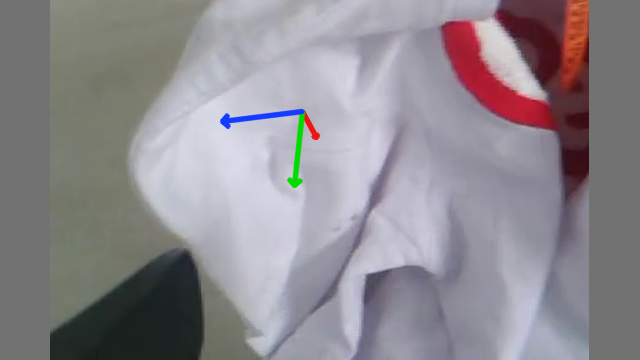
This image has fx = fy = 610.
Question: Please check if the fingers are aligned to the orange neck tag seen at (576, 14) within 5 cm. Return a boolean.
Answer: False

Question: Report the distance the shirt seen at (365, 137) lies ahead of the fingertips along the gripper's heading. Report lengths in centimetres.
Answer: 13

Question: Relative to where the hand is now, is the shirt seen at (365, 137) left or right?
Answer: left

